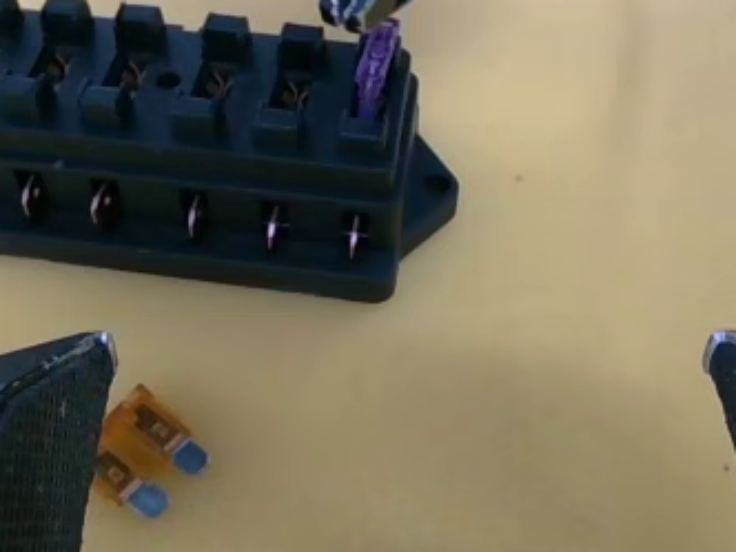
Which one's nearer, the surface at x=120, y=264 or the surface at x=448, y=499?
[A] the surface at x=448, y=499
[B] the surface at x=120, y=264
[A] the surface at x=448, y=499

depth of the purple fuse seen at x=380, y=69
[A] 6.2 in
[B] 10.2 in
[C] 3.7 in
[A] 6.2 in

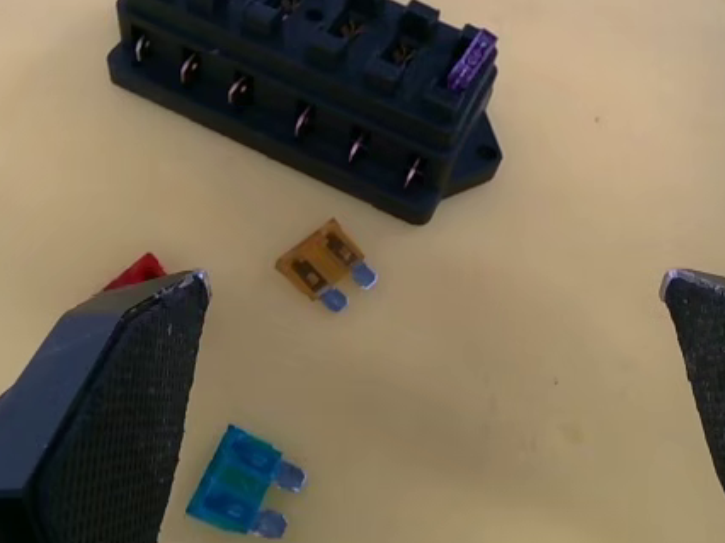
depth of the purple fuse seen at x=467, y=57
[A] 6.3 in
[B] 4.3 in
[A] 6.3 in

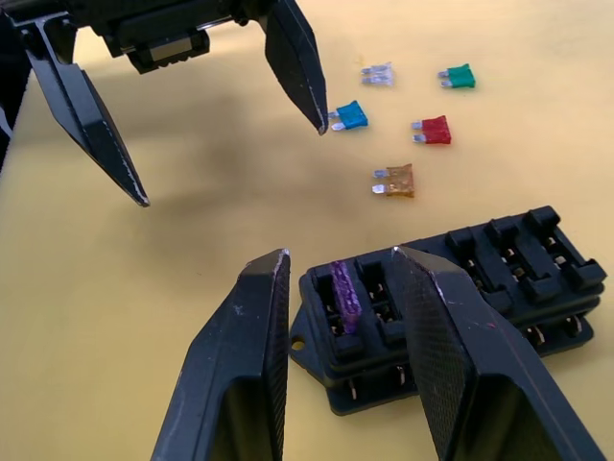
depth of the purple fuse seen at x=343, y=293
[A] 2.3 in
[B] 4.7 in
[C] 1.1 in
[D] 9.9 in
[B] 4.7 in

